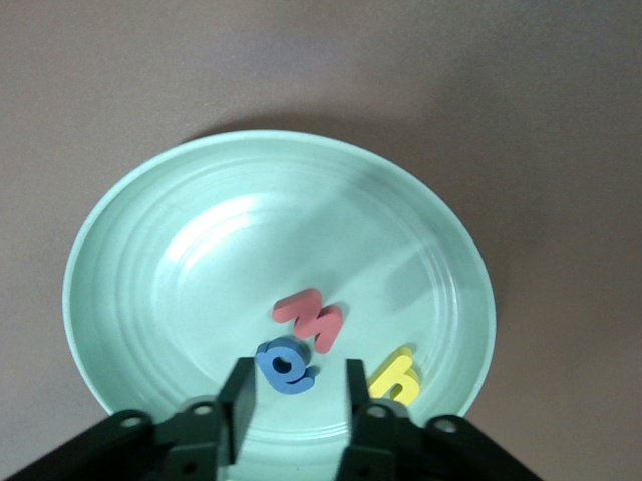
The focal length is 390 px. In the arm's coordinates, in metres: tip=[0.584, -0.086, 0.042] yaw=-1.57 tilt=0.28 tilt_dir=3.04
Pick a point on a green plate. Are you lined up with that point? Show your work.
Green plate: pixel (237, 220)
Where the gripper would land: (305, 340)
Gap right in the image ≈ -0.030 m
Gap up in the image ≈ 0.063 m
Image right, in the arm's axes = (cos(yaw), sin(yaw)) = (cos(-1.57), sin(-1.57)) = (0.001, -1.000)
Image up, in the arm's axes = (-sin(yaw), cos(yaw)) = (1.000, 0.001)
Move = gap right × image right + gap up × image up = -0.030 × (0.001, -1.000) + 0.063 × (1.000, 0.001) = (0.063, 0.030) m
New position = tip + move = (0.584, -0.086) + (0.063, 0.030) = (0.647, -0.056) m
Distance to move = √(0.063² + 0.030²) = 0.070 m
Lined up (within 0.02 m)? 0.070 ≥ 0.02, so no
